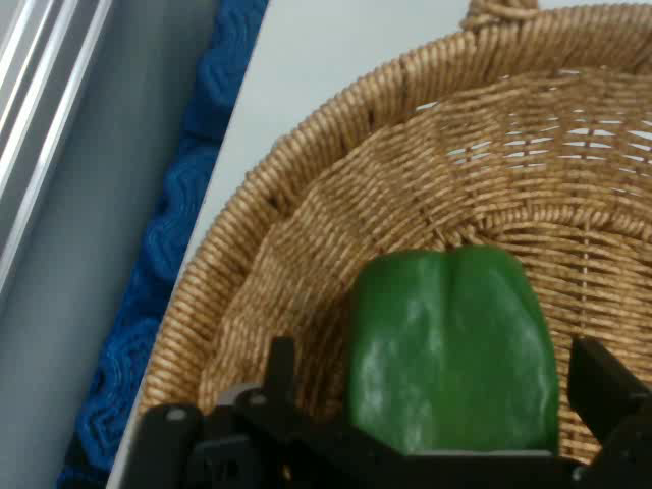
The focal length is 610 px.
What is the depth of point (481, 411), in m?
0.167
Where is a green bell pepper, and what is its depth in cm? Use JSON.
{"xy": [453, 372], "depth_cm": 17.0}
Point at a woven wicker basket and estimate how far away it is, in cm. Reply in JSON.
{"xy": [501, 134], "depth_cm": 22.0}
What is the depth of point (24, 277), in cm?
42.0
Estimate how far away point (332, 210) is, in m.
0.215
